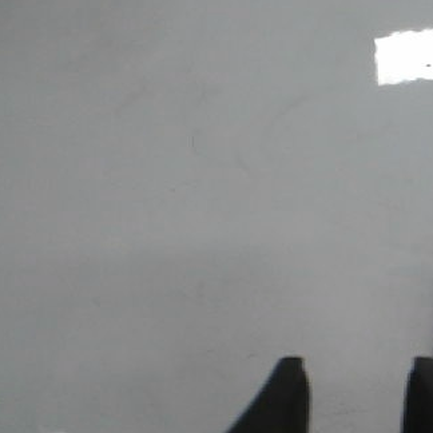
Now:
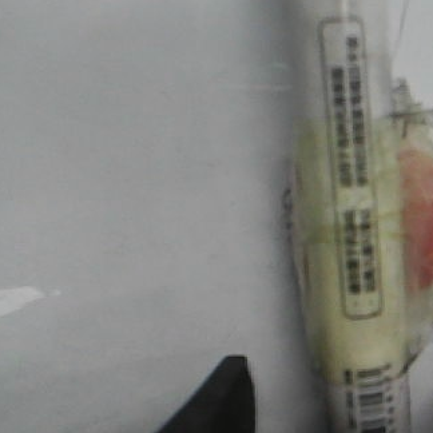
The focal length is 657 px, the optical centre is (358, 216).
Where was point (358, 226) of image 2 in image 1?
out of view
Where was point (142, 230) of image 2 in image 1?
[391, 342]
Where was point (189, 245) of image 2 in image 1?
[406, 351]
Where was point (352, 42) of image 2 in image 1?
out of view
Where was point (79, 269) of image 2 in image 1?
[367, 350]
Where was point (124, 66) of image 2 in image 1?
[401, 285]
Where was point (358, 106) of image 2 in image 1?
out of view
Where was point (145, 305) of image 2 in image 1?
[385, 370]
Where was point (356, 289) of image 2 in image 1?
out of view
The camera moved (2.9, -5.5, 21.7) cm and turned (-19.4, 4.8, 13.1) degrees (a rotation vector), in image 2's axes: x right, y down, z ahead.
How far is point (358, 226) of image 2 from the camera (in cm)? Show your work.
Same point in image 1: out of view, so can't triangulate
Depth by eye ≈ 9.9 cm
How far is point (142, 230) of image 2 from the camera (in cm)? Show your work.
Same point in image 1: (391, 342)
Lens distortion: small
Without the rotation = (391, 342) rotated by (19.4, -4.8, -13.1) degrees = (338, 115)
Parallax in x = 338 − 142 = 196 px
Pixels from centre = 338 − 358 = -20 px
Depth = (focal length × move right − pixels from centre × move ahead) / parallax = (657 × 2.9 − (-20) × 21.7) / 196 = (1905.3 − (-434)) / 196 = 2339.3 / 196 = 11.9 cm
